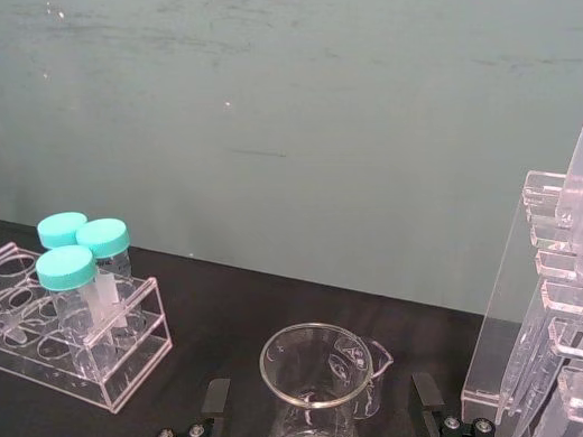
For this photo, is the spot at pixel (x=201, y=147) or the spot at pixel (x=127, y=312) closer to the camera? Answer: spot at pixel (x=127, y=312)
Where along the depth axis is the spot at pixel (x=243, y=382), counting from the camera? Use centimetres. Leave out the unit. Answer: 34.7
What distance is the spot at pixel (x=231, y=249) from the camera at? Use centimetres. Leave out the unit. Answer: 97.1
Give me the range from the camera to the spot at pixel (x=427, y=38). Use centimetres. Leave out the unit. Answer: 63.1
